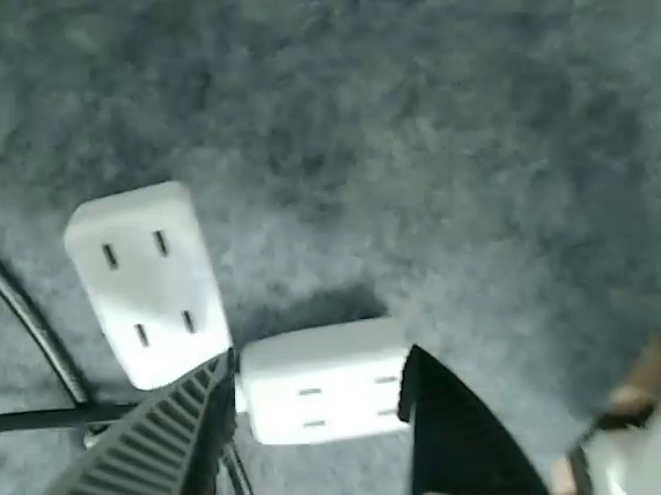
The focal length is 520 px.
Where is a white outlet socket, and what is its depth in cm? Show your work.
Pixel: (320, 392)
Edges: (315, 328), (333, 441)
Span in the image = sqrt((333 - 315)^2 + (441 - 328)^2) = 114 px
Real span: about 3.8 cm
Depth = focal length * real span / span in the image = 520 * 3.8 / 114 = 17.3 cm
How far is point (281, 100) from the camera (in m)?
0.13
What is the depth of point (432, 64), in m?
0.14
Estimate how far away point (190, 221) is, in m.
0.14
